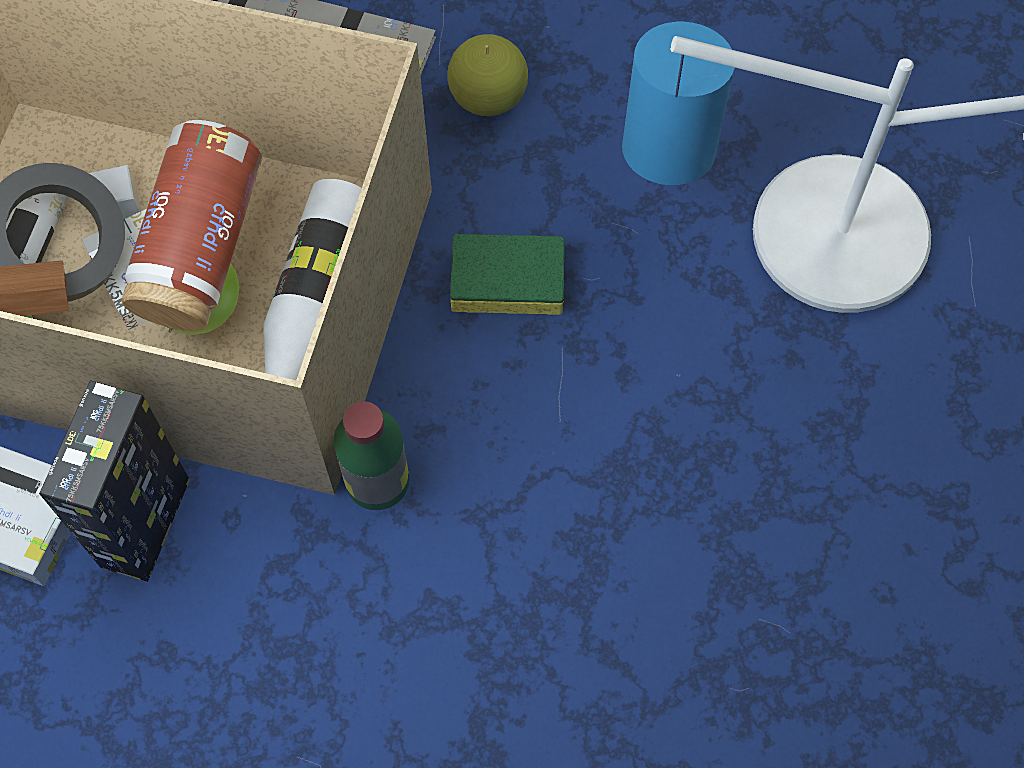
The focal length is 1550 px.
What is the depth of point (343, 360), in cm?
119.5
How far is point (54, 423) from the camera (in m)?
1.296
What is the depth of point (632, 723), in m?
1.203
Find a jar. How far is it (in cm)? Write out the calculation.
Location: (191, 225)
Edges: (160, 324), (222, 125)
Size in the image = √((222 − 160)² + (324 − 125)²) = 208 px
True size ≈ 16.2 cm
Distance from the camera = focal length × true size ÷ size in the image = 1550 × 16.2 ÷ 208 = 120.7 cm
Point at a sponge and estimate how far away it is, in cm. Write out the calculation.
Location: (507, 274)
Edges: (451, 272), (563, 275)
Size in the image = √((563 − 451)² + (275 − 272)²) = 112 px
True size ≈ 9.6 cm
Distance from the camera = focal length × true size ÷ size in the image = 1550 × 9.6 ÷ 112 = 132.9 cm
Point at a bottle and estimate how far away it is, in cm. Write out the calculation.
Location: (371, 456)
Edges: (339, 464), (403, 446)
Size in the image = √((403 − 339)² + (464 − 446)²) = 66 px
True size ≈ 5.1 cm
Distance from the camera = focal length × true size ÷ size in the image = 1550 × 5.1 ÷ 66 = 119.8 cm
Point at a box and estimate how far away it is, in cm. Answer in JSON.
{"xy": [116, 481], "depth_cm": 111.9}
